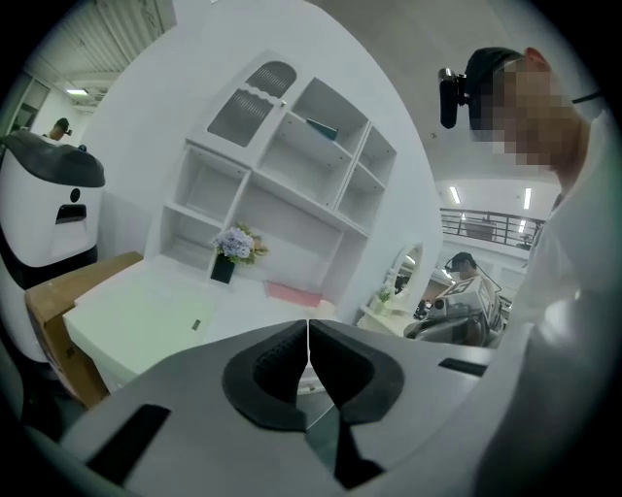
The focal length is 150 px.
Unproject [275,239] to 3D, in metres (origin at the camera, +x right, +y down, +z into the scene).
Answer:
(-0.192, -0.052, 0.840)

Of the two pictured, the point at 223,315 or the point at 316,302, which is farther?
the point at 316,302

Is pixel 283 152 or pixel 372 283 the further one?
pixel 372 283

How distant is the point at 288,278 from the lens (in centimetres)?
91.6

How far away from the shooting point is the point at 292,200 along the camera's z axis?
75.5cm

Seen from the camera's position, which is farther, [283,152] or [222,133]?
[283,152]

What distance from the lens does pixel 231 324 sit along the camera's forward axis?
0.392 metres

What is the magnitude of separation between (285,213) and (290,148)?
0.386 m

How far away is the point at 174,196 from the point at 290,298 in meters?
0.724

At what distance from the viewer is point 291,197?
70.7 centimetres

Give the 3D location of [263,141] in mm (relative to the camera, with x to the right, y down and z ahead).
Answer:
(-175, -419, 489)

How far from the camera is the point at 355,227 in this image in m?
0.758

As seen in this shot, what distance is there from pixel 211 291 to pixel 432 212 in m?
2.251

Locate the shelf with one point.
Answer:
(292,185)

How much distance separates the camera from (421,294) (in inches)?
68.42

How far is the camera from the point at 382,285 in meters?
1.232

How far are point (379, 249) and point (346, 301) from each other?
51.1 cm

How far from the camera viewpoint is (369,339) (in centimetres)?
7.2
